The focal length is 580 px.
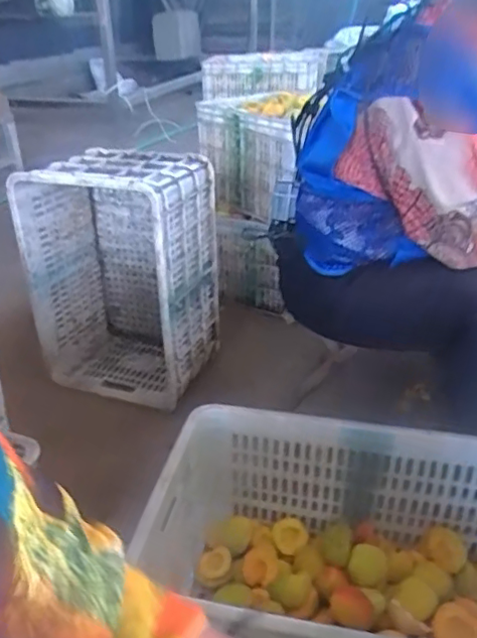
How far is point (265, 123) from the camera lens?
1.434m

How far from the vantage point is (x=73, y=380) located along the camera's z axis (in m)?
1.418

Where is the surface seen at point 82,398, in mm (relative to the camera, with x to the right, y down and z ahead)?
(-380, 192, 1388)

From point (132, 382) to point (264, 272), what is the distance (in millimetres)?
499

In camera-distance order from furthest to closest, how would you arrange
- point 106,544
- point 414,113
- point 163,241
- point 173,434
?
point 173,434 > point 163,241 > point 414,113 > point 106,544

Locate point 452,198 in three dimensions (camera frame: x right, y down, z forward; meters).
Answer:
(0.305, -0.172, 0.871)

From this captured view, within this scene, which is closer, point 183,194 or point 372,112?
point 372,112

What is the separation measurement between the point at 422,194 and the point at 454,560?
0.536m

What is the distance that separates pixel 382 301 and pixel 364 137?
0.271 meters

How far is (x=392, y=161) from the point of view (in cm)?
91.5

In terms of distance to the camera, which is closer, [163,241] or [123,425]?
[163,241]

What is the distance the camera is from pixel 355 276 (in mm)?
1037

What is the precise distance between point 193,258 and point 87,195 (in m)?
0.338

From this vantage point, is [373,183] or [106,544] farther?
[373,183]

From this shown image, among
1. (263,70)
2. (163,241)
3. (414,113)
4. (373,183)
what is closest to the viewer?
(414,113)

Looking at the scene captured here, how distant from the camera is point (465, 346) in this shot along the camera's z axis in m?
0.990

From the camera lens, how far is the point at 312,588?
33.17 inches

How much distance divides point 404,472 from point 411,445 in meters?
0.043

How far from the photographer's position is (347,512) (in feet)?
3.032

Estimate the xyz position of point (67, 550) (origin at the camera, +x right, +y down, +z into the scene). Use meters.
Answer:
(-0.088, 0.119, 0.289)

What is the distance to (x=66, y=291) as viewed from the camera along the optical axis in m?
1.403

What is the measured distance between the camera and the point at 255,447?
902 mm

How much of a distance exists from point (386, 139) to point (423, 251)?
0.176 m
